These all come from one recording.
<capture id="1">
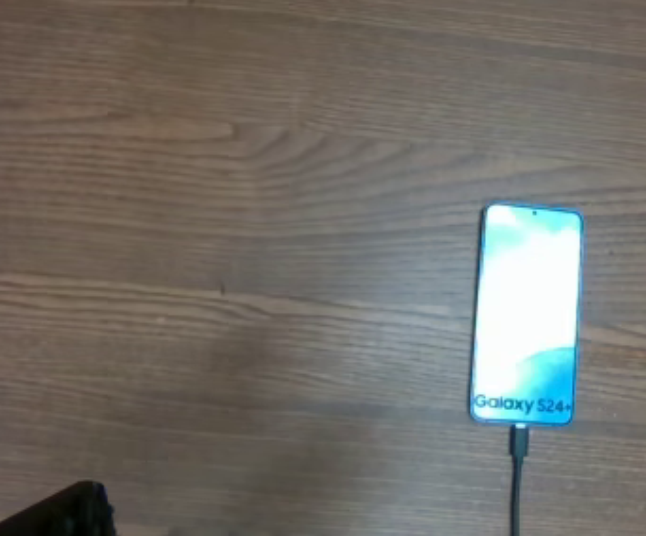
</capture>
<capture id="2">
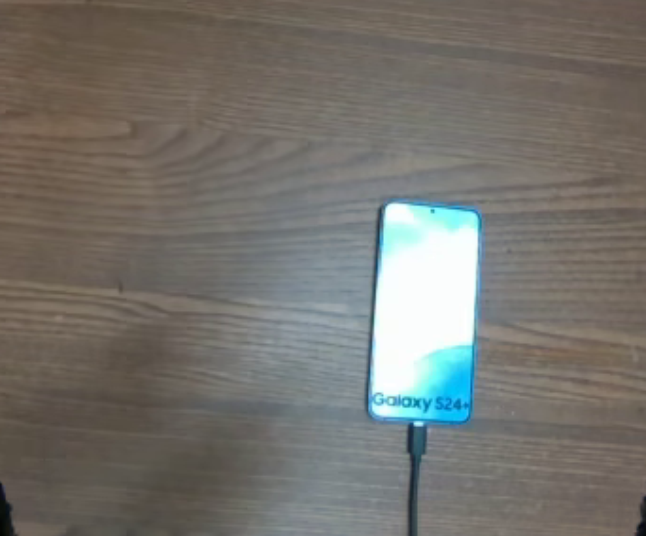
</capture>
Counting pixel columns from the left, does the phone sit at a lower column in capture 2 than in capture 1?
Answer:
Yes.
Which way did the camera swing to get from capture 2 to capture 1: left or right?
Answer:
Left.
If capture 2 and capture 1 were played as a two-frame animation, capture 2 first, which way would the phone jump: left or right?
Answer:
Right.
